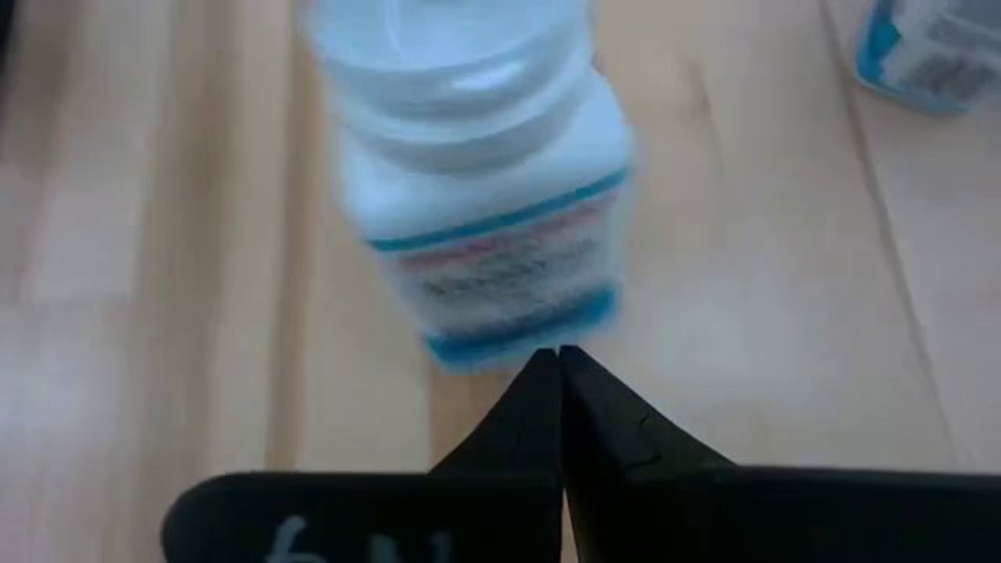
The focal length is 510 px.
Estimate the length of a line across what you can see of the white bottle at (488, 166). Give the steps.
True size ≈ 5.0 cm
Edge pixels: (340, 194), (632, 140)
Apparent size = sqrt((632 - 340)^2 + (194 - 140)^2) = 297 px
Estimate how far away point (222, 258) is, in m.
0.151
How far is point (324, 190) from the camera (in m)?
0.156
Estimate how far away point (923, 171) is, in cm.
14.8
